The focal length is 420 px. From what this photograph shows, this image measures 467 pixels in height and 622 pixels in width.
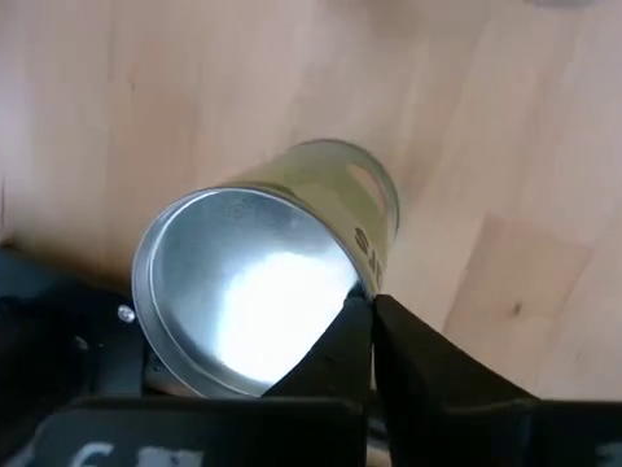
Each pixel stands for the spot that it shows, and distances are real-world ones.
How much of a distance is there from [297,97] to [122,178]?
0.335 feet

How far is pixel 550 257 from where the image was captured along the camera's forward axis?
0.597 feet

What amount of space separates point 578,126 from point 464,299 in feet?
0.291

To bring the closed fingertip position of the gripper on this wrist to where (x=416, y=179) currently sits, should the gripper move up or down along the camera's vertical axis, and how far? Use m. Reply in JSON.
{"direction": "up", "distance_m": 0.044}

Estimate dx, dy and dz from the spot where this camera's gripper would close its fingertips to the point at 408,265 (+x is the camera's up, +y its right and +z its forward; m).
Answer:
(0.005, 0.032, 0.090)

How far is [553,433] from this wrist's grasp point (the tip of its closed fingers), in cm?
7.5

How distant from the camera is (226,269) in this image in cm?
12.8

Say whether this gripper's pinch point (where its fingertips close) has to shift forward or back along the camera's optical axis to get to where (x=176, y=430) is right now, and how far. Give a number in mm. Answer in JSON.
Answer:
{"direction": "back", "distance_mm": 73}

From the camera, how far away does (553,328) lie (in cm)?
19.2

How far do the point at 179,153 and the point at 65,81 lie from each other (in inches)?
2.60

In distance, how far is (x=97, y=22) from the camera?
19.6 centimetres

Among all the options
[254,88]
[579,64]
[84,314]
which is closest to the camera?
[579,64]

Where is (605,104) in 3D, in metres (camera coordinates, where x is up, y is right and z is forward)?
(0.050, 0.115, 0.157)

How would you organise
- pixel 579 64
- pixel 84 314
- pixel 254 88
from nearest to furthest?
pixel 579 64, pixel 254 88, pixel 84 314

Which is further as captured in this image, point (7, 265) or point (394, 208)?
point (7, 265)

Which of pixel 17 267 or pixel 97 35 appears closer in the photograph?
pixel 97 35

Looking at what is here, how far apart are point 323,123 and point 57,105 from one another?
0.136 metres

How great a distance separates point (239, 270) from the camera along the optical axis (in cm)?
12.8

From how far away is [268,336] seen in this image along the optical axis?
130 mm

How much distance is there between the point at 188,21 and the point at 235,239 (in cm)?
11.6

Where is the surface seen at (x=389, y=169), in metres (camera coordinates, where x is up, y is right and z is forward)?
(0.029, 0.035, 0.186)

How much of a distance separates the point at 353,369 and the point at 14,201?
9.80 inches

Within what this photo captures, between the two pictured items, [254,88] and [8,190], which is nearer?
[254,88]

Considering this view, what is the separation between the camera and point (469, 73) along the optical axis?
0.166 m

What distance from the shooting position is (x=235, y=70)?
18.8 centimetres

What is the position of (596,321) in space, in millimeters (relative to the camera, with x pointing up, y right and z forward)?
(-40, 132, 186)

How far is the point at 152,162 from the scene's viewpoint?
0.698ft
